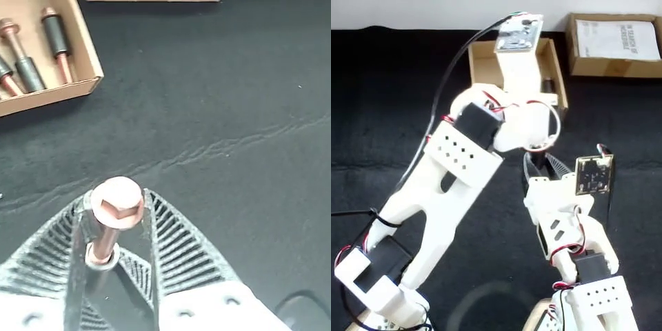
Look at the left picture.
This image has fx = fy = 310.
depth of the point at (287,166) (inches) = 13.8
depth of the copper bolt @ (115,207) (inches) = 4.6
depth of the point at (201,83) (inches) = 12.6
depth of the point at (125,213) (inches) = 4.6
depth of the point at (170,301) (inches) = 3.1
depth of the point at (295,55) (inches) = 14.8
